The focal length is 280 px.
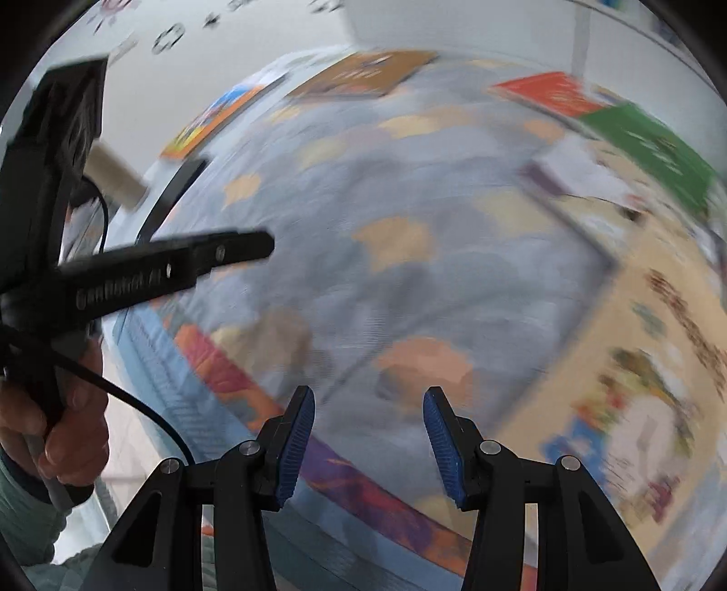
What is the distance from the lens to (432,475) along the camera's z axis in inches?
4.91

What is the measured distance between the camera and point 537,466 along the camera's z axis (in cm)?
6.6

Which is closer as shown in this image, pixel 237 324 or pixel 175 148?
pixel 237 324

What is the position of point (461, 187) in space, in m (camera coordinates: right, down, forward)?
(0.070, -0.094, 0.177)

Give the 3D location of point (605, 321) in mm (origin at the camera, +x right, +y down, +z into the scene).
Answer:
(146, 2, 122)

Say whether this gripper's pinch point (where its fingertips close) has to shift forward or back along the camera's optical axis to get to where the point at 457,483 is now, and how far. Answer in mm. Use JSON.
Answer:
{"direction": "back", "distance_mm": 62}

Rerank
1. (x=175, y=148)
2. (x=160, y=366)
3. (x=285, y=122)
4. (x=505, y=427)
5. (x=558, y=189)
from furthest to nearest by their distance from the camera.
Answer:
(x=175, y=148) → (x=285, y=122) → (x=160, y=366) → (x=558, y=189) → (x=505, y=427)

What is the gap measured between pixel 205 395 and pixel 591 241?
0.291 meters

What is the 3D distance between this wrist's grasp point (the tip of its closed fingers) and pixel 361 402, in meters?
0.020

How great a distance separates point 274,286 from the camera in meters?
0.186

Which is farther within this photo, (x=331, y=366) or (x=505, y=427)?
(x=331, y=366)

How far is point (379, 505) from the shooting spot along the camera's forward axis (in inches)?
4.89

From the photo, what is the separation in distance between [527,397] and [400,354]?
74 millimetres

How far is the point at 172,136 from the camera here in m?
0.416

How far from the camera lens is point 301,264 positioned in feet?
0.611

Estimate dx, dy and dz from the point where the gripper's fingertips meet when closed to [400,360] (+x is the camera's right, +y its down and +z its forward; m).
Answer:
(0.018, -0.013, 0.020)

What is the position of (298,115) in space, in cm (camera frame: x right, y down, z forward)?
(-8.1, -24.8, 27.1)

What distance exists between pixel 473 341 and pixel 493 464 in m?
0.085

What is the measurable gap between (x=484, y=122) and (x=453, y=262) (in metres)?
0.165

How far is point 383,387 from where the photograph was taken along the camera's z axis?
147 mm

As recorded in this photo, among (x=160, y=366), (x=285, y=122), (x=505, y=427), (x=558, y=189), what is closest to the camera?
(x=505, y=427)

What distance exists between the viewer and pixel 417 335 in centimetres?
15.1

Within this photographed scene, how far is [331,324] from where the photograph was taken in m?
0.166

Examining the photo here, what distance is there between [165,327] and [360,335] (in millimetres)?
180

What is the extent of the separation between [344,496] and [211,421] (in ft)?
0.343

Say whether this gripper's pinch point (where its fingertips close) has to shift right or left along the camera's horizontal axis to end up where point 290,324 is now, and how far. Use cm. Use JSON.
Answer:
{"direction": "left", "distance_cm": 4.8}

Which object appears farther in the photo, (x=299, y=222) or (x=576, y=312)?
(x=299, y=222)
